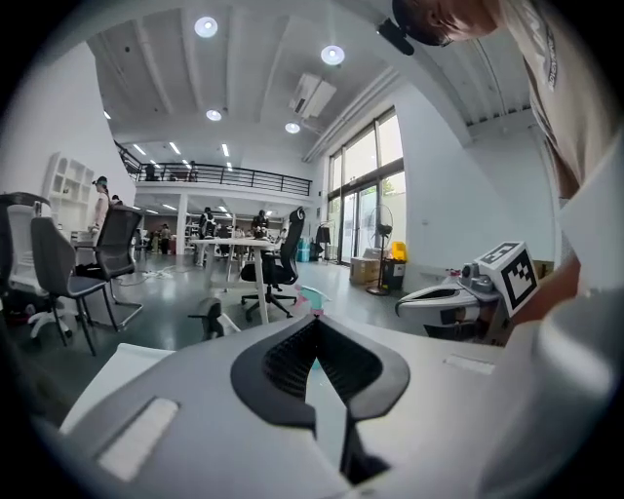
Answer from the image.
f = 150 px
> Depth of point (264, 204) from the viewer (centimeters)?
Approximately 580.6 centimeters.
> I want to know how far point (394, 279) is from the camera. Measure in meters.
2.449 meters from the camera.
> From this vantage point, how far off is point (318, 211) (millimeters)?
5698 millimeters, roughly.
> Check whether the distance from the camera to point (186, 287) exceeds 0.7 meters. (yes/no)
yes
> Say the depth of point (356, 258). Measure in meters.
Somewhere near 2.937 meters.
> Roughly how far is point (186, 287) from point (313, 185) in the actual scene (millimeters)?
Just about 5796 millimeters.
